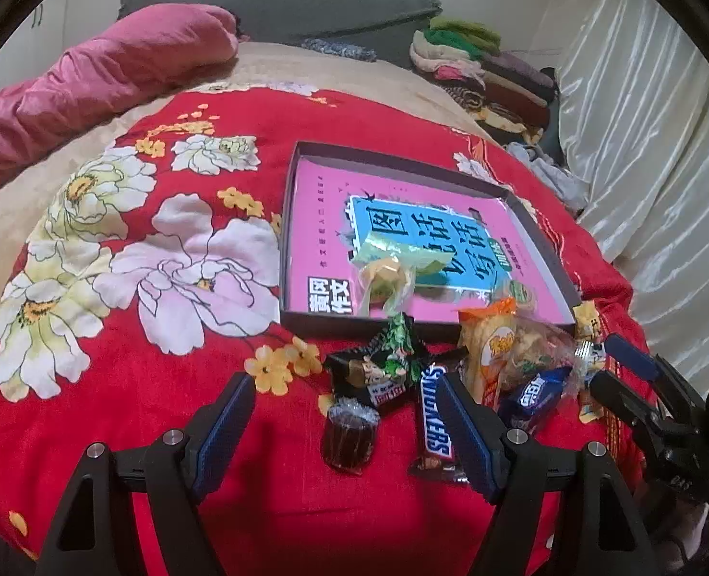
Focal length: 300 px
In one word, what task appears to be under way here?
Sorting
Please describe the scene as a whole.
The photo shows a bed covered with a red floral fabric, on which a shallow, dark-edged container with a pink and blue printed interior has been placed. A few wrapped items lie inside the container and several more lie in front of it, with black gripper parts visible along the lower and right edges. Folded textiles are stacked in the background beside a pale, shiny curtain.
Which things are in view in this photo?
In view are black grippers, several wrapped sweets, a shallow pink container with dark edges, floral bedding, a pink pillow or bolster, a stack of folded textiles and a pale curtain.
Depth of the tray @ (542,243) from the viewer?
Looking through the camera, the tray @ (542,243) is about 12.5 inches away.
